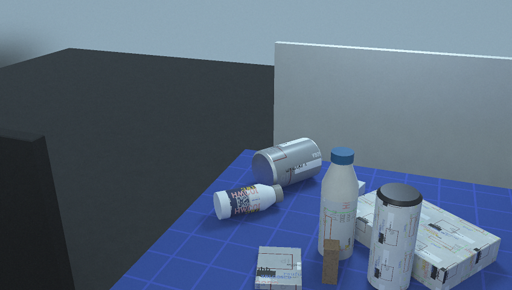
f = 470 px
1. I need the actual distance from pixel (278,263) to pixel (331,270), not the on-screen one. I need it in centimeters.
7.5 cm
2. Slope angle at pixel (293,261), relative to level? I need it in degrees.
0°
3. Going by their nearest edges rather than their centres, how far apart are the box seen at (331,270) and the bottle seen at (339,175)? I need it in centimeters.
3.0 cm
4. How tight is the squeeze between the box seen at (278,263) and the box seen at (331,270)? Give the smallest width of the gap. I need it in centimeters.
2.6 cm
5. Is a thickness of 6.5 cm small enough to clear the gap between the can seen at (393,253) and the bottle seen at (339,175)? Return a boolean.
False
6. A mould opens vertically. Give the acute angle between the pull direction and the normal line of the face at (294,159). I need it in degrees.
52°
